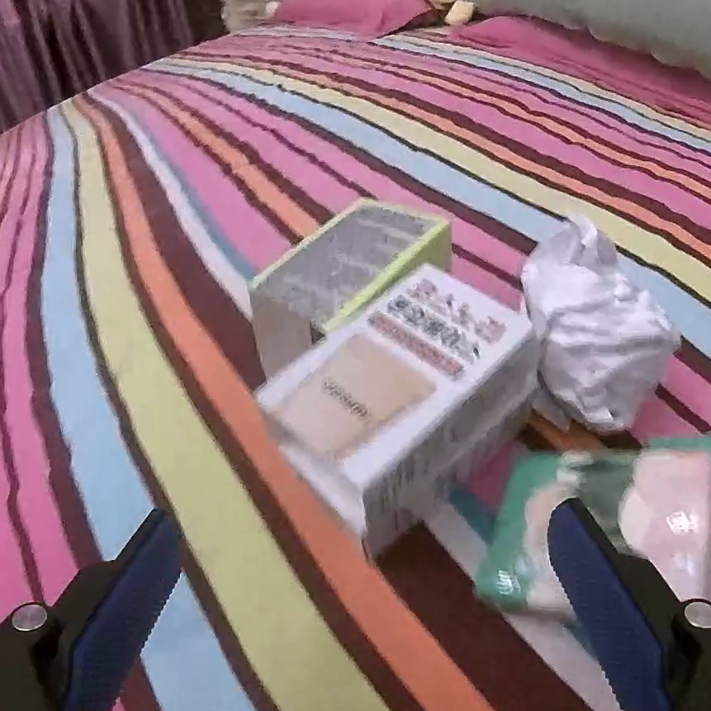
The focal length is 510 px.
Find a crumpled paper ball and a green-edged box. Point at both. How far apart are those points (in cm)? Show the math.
Crumpled paper ball: at (599, 330), depth: about 15.4 cm
Green-edged box: at (353, 258), depth: about 18.8 cm
Offset across the image: about 8.7 cm
Depth offset = 18.8 - 15.4 = 3.4 cm
Distance = sqrt(offset across the image^2 + depth offset^2) = sqrt(8.7^2 + 3.4^2) = 9.3 cm
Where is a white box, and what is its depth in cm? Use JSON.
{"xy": [406, 391], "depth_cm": 13.9}
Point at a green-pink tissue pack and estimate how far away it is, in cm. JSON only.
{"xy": [646, 520], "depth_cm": 12.7}
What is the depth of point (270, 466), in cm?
19.9
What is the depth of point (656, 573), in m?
0.078
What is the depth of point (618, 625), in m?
0.074
